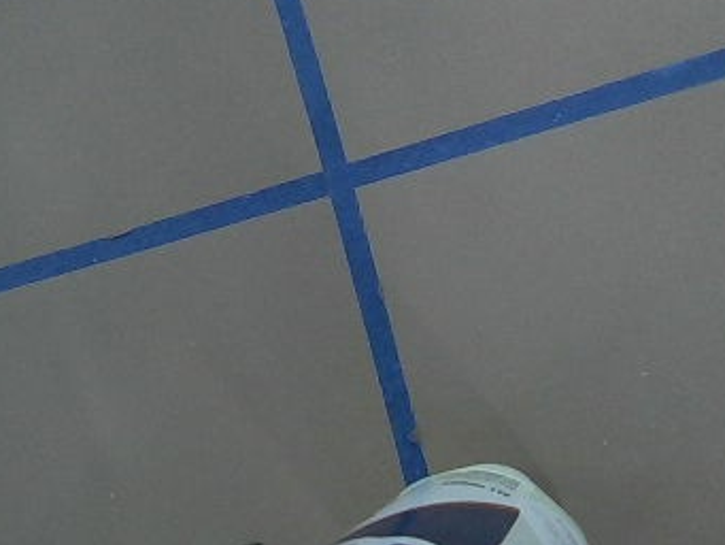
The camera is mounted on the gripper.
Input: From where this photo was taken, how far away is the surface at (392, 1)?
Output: 37.7 cm, roughly.
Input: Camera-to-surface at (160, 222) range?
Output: Maybe 39.7 cm.
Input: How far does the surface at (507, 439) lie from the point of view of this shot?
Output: 37.5 cm, roughly.
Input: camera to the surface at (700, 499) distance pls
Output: That's 36.3 cm.
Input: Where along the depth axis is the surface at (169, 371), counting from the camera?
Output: Depth: 39.8 cm.
